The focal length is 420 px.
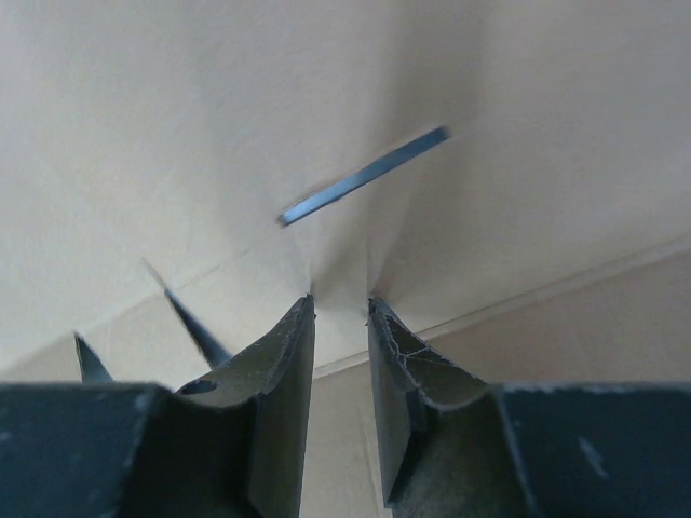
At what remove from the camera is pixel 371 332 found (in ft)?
0.404

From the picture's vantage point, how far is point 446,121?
115 mm

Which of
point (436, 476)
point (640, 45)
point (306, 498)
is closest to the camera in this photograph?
point (436, 476)

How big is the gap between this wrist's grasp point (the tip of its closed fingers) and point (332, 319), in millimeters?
12

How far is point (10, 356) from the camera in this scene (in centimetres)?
20.5

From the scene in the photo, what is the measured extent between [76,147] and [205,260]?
5.6cm

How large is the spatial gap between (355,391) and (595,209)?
11.3cm

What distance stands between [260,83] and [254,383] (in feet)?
0.274

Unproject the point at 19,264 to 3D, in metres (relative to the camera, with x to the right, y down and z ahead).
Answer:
(-0.133, 0.002, 0.171)

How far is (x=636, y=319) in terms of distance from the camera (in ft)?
0.455

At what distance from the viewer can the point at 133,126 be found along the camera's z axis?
13.1cm

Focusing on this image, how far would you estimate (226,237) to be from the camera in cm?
14.7

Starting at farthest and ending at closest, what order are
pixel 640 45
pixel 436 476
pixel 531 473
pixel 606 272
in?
1. pixel 606 272
2. pixel 640 45
3. pixel 436 476
4. pixel 531 473

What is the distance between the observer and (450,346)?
0.157 meters

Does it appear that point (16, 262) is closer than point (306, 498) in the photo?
Yes

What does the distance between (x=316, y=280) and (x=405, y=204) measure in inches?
1.68

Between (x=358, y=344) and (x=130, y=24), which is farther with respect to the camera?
(x=358, y=344)

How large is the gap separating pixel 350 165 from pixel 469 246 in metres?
0.045

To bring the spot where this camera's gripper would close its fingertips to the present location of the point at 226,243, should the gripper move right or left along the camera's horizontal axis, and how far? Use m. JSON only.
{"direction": "left", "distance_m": 0.040}

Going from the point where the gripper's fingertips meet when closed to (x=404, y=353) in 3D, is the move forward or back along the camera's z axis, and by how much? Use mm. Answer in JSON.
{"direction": "back", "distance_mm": 55}

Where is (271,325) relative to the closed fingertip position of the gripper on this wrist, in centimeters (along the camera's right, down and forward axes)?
(-2.7, 0.9, 1.6)

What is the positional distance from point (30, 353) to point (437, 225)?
7.89 inches

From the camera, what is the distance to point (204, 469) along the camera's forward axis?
42mm

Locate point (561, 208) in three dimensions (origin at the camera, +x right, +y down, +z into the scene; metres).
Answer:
(0.064, -0.015, 0.123)

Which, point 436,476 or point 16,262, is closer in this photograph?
point 436,476

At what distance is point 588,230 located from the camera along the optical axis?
12.5 centimetres

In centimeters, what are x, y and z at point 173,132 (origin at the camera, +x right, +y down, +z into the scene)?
(-5.3, -4.0, 12.9)
